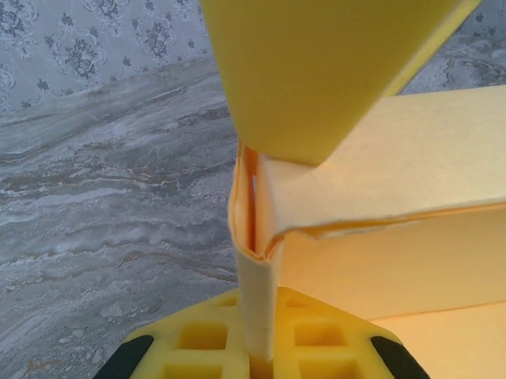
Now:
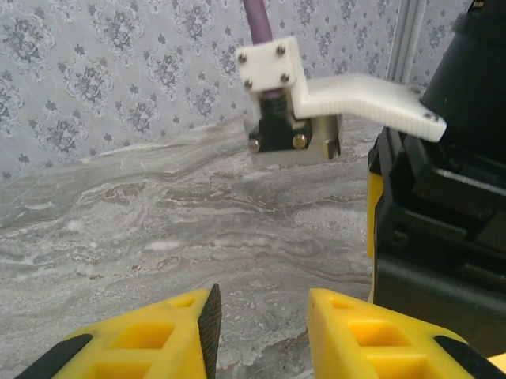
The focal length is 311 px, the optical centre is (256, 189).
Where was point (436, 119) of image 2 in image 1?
moved
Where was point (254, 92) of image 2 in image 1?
moved
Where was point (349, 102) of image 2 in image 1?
moved
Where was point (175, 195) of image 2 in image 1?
[13, 183]
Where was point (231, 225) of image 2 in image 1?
[91, 215]
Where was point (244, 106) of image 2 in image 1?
[143, 63]
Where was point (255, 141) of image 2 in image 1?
moved
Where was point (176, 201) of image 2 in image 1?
[12, 192]
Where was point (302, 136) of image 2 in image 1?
moved
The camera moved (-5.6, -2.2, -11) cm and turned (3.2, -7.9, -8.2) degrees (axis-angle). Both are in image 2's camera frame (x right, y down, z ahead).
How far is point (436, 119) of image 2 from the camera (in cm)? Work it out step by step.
Same point in image 1: it moved, so can't triangulate
Depth ~ 10.7 cm
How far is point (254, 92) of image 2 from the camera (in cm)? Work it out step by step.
Same point in image 1: it moved, so can't triangulate
Depth ~ 11.8 cm
